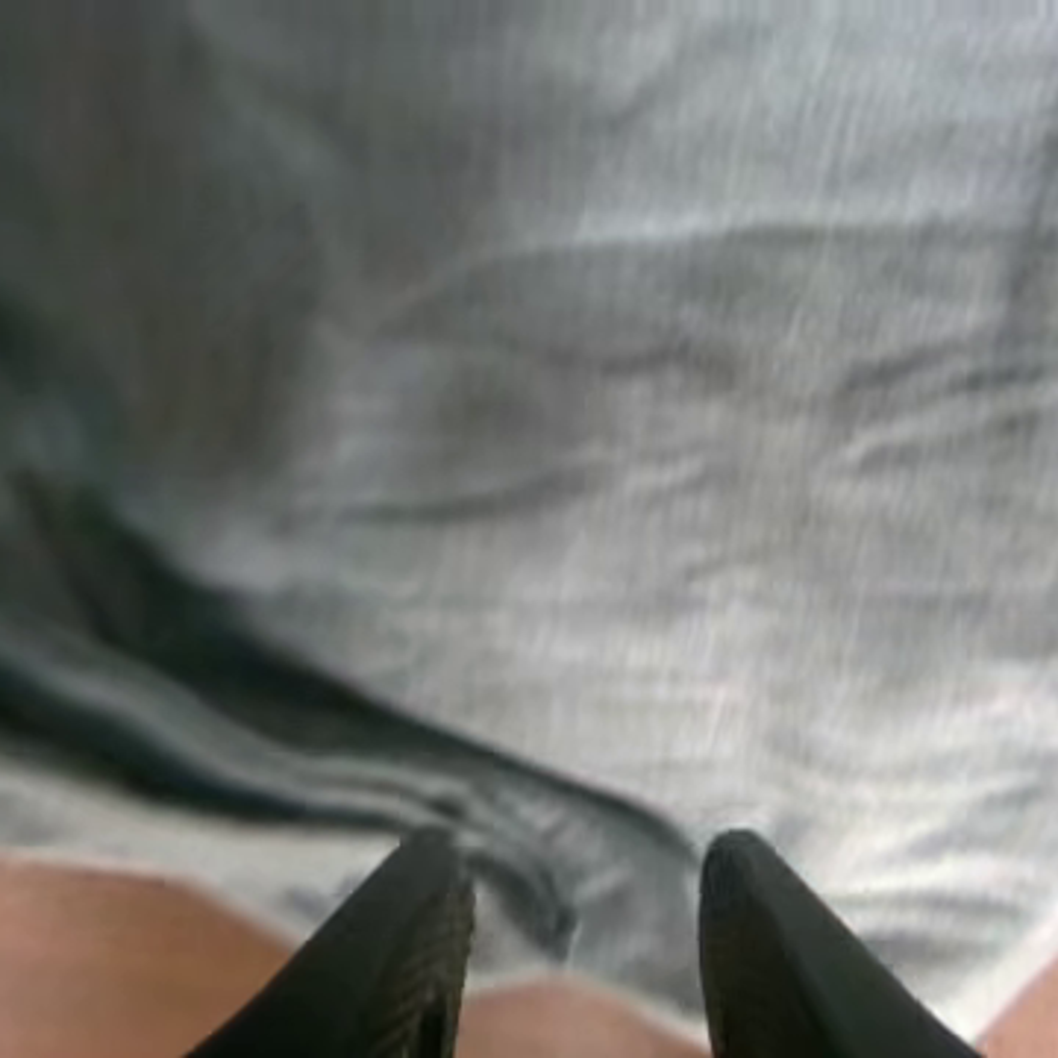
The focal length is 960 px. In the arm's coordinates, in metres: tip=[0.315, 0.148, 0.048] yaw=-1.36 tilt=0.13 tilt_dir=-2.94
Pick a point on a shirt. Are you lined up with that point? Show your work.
Shirt: pixel (827, 442)
Going straight down, the gripper lands at: (581, 548)
Error right in the picture ~ 0.035 m
Error up in the picture ~ 0.019 m
Picture right, in the arm's axes = (cos(yaw), sin(yaw)) = (cos(-1.36), sin(-1.36)) = (0.209, -0.978)
Picture up, in the arm's axes = (-sin(yaw), cos(yaw)) = (0.978, 0.209)
Move = error right * picture right + error up * picture up = 0.035 * (0.209, -0.978) + 0.019 * (0.978, 0.209) = (0.026, -0.030) m
Goal = tip + move = (0.315, 0.148) + (0.026, -0.030) = (0.341, 0.118) m
Distance to move = sqrt(0.026**2 + (-0.030)**2) = 0.040 m
Lined up (within 0.02 m)? 0.040 >= 0.02, so no
